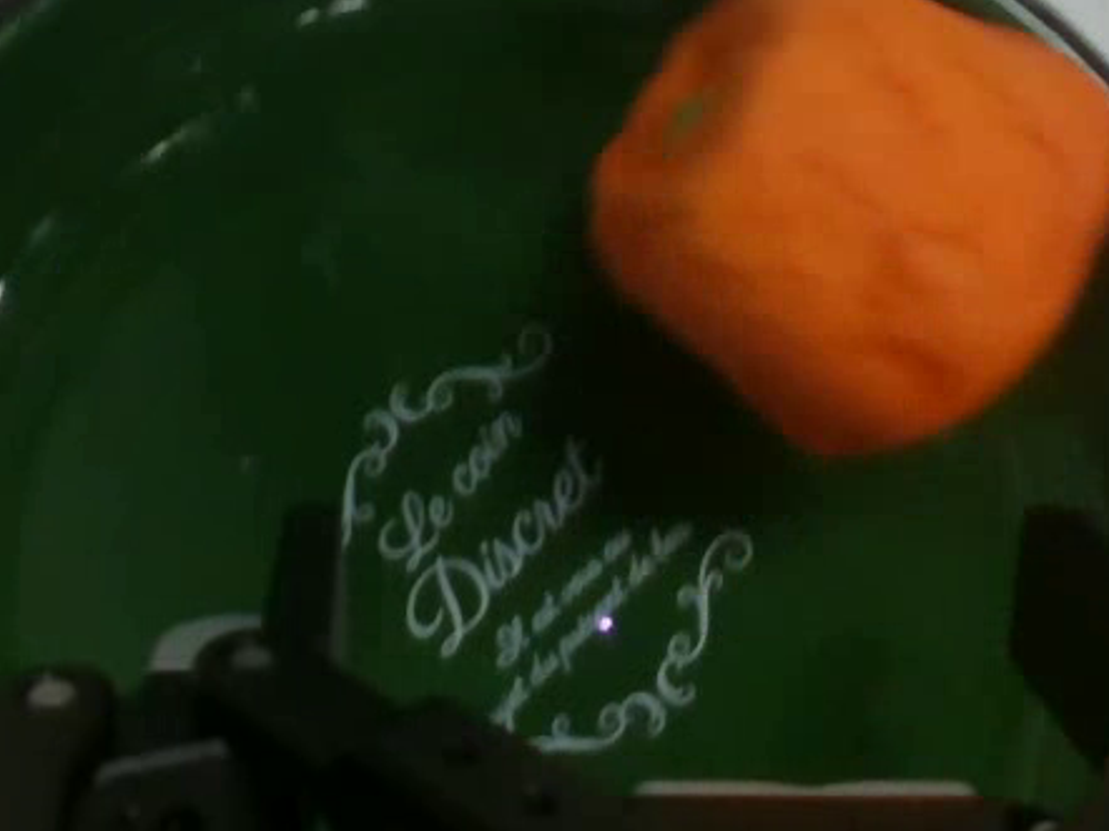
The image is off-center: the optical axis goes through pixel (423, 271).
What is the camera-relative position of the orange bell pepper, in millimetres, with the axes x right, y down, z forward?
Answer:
(51, -9, 178)
